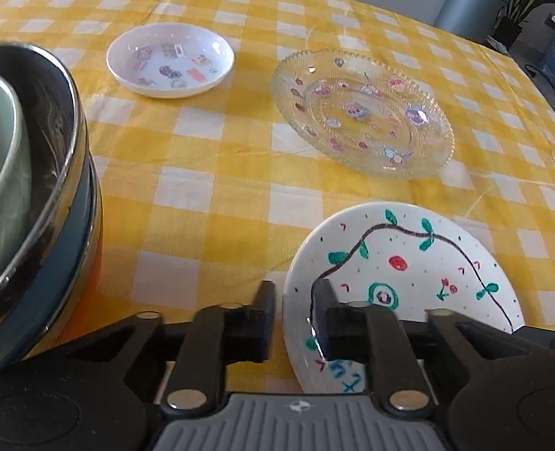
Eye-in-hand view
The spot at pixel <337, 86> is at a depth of 29.0 cm.
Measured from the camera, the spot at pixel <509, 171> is 29.5 cm away.
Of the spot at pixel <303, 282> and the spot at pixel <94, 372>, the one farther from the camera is the spot at pixel <303, 282>.
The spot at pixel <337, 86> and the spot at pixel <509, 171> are 17.4 cm apart.
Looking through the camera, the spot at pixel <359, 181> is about 24.0 cm away.
